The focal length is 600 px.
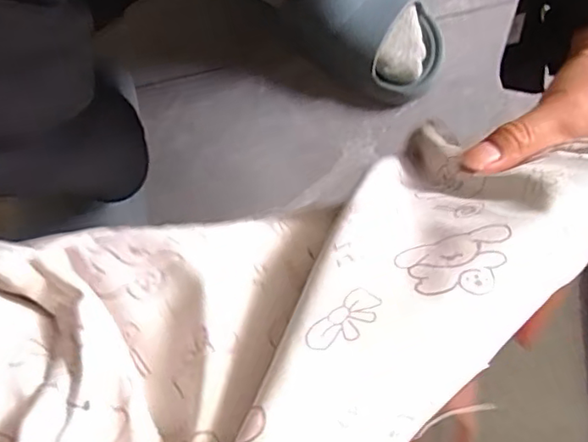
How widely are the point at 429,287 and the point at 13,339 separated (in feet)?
0.515

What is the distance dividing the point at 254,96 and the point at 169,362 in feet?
1.495

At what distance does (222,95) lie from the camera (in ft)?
2.196

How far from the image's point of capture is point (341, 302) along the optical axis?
0.743 feet

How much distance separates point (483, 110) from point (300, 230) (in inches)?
14.76

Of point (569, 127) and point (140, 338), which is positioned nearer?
point (140, 338)

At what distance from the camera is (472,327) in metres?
0.216

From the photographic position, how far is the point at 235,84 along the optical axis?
26.38 inches

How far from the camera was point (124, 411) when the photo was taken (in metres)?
0.221

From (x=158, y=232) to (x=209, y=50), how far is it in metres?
0.440

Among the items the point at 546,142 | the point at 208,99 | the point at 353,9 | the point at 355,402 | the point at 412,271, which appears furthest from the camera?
the point at 208,99

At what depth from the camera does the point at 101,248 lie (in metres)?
0.286

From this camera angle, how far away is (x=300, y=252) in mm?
306

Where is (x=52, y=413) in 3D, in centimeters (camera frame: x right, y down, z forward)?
(-7.7, 6.4, 21.2)

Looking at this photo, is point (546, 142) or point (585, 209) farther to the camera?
point (546, 142)

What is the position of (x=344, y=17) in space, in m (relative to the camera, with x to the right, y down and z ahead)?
(0.052, -0.198, 0.590)

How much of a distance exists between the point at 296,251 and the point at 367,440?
0.416ft

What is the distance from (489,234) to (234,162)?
1.378ft

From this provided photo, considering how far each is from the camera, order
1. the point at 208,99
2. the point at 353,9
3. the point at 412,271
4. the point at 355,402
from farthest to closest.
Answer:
the point at 208,99 > the point at 353,9 > the point at 412,271 > the point at 355,402

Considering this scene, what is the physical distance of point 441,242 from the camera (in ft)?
0.832

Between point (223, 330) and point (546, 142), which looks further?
point (546, 142)

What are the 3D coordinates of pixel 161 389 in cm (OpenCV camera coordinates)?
(-4.8, 6.4, 23.6)

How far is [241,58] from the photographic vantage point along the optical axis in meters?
0.672
